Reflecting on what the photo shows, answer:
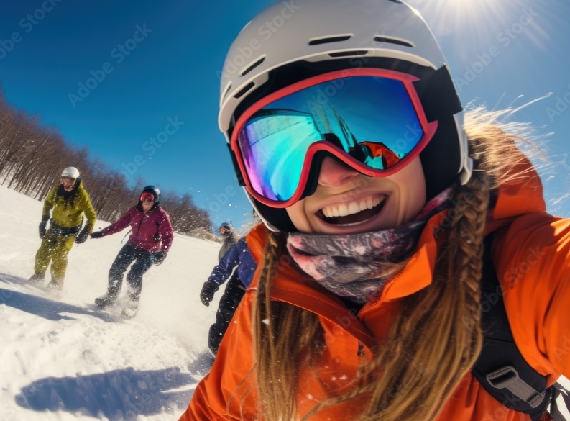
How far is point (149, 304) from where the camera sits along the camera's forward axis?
6195 mm

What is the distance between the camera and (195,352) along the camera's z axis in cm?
406

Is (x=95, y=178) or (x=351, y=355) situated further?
(x=95, y=178)

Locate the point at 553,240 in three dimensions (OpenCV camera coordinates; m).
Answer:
(0.66, 0.07, 0.77)

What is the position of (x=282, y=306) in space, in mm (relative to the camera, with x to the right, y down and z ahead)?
(-9, 388, 1308)

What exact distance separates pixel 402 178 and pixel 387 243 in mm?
293

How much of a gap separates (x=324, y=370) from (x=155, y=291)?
7.09m

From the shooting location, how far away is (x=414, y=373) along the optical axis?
97 centimetres

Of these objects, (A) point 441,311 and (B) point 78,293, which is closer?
(A) point 441,311

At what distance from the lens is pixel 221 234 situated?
38.7 ft

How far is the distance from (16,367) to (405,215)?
2683mm

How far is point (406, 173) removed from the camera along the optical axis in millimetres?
1229

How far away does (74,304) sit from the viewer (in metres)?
4.79

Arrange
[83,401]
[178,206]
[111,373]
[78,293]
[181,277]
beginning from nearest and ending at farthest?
1. [83,401]
2. [111,373]
3. [78,293]
4. [181,277]
5. [178,206]

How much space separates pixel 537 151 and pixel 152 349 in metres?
3.77

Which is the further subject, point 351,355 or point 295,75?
point 295,75

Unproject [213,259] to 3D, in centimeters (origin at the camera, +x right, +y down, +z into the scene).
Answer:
(-380, 263, 1771)

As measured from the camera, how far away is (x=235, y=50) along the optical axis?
172cm

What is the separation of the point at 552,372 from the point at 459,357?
0.30 meters

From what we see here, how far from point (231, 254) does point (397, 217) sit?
308cm

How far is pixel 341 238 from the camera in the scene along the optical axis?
1.13m

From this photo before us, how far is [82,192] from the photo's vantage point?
249 inches

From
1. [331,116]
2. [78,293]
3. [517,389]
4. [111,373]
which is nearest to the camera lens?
[517,389]
